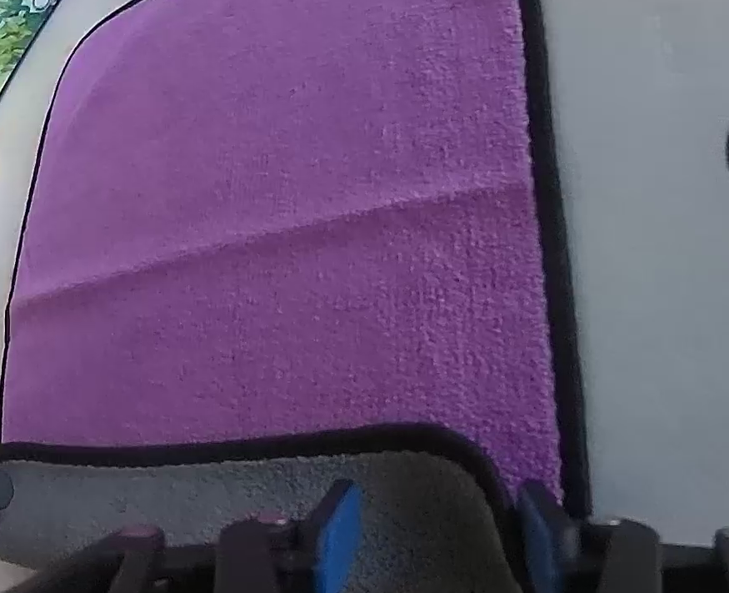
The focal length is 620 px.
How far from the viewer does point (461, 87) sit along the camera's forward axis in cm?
20.6

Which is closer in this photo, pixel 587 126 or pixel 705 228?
pixel 705 228

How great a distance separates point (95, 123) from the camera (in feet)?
1.02

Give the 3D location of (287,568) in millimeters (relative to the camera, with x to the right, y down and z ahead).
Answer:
(-12, 40, 86)

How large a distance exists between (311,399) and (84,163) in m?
0.20

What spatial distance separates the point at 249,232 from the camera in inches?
9.13

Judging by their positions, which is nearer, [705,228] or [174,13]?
[705,228]

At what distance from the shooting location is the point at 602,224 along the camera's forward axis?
17.5 cm

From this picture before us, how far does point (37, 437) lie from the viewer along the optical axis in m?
0.27

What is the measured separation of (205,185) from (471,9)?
0.417 ft

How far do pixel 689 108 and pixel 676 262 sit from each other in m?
0.05

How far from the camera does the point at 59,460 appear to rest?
0.809 feet

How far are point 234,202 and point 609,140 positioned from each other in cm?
14.2

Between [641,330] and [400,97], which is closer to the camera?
[641,330]

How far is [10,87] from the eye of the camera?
39.9 centimetres

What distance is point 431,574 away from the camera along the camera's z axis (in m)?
0.15

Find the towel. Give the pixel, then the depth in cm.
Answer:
[304, 195], 22.4 cm

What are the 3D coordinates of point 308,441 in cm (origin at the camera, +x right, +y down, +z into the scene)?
(-1.8, 4.6, 19.2)
